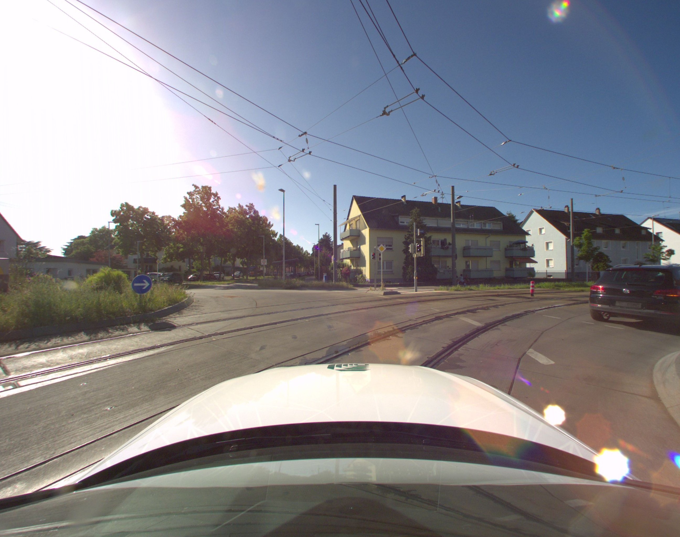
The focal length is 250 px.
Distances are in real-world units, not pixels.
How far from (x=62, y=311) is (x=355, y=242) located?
30.4m

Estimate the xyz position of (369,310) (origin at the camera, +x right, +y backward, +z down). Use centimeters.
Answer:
(90, -922, 157)

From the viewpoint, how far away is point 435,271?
2654 cm

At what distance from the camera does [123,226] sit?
120 feet

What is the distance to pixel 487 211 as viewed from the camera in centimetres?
4011

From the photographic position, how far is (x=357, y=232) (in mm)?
33050

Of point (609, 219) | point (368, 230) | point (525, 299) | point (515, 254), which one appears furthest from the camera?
point (609, 219)

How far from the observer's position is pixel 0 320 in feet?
17.9

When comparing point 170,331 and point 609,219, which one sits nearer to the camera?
point 170,331

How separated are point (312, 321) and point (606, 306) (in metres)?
7.76

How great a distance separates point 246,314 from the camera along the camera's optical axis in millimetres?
8386

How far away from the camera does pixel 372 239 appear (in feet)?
98.8

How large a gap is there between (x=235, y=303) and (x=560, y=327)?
1100 cm

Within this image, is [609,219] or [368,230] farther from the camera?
[609,219]

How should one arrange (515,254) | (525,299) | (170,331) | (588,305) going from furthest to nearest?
(515,254) > (525,299) > (588,305) > (170,331)

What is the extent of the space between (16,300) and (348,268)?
27.7 meters

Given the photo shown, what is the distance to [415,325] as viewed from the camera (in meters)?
6.92

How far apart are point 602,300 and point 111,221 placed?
49.0 metres

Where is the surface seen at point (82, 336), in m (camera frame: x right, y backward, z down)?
(-5.74, -5.57, 1.50)

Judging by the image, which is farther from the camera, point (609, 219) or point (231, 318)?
point (609, 219)

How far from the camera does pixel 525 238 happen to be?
121 feet

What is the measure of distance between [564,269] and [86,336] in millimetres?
52247

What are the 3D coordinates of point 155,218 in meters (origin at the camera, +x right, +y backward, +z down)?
(-26.31, -35.48, -6.69)
